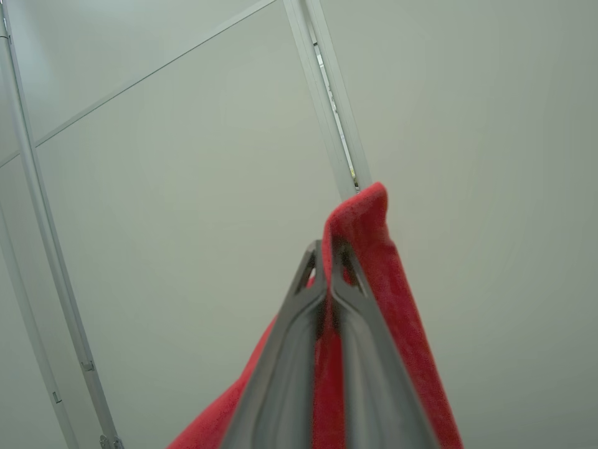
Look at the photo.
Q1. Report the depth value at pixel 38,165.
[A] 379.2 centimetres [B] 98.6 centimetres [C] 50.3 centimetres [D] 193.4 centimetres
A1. [B]

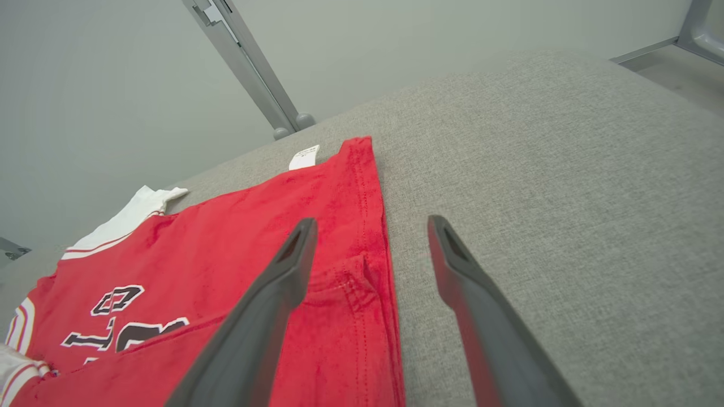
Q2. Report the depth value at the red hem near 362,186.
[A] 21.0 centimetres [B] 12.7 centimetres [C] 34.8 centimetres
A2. [A]

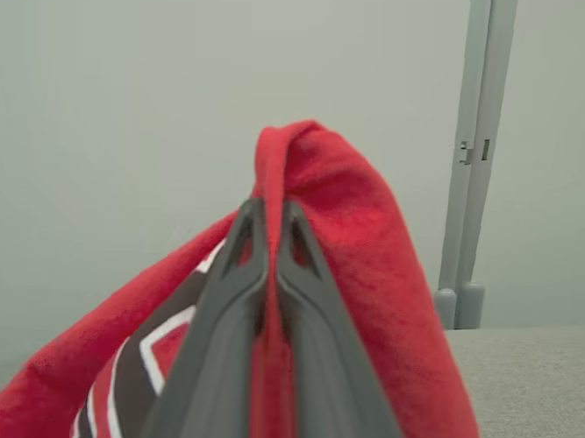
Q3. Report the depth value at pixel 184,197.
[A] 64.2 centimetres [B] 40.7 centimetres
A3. [A]

